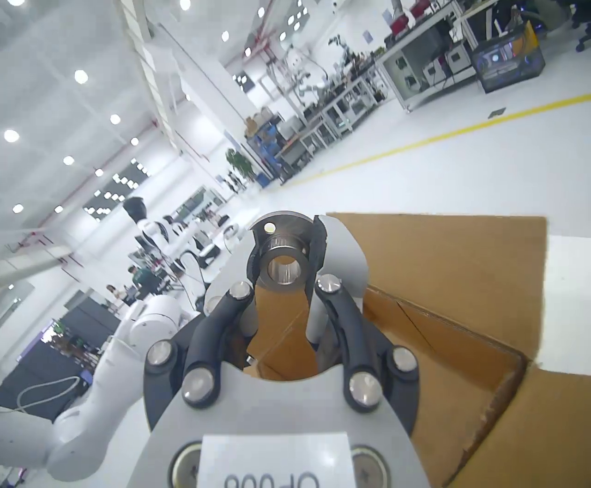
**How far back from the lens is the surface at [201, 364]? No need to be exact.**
Roughly 0.06 m from the viewpoint.

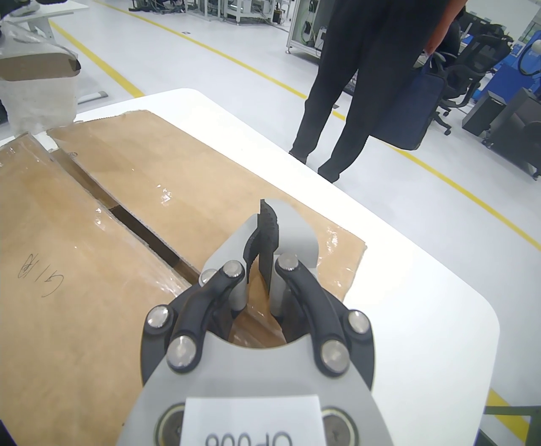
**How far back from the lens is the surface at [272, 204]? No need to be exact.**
Roughly 0.12 m from the viewpoint.

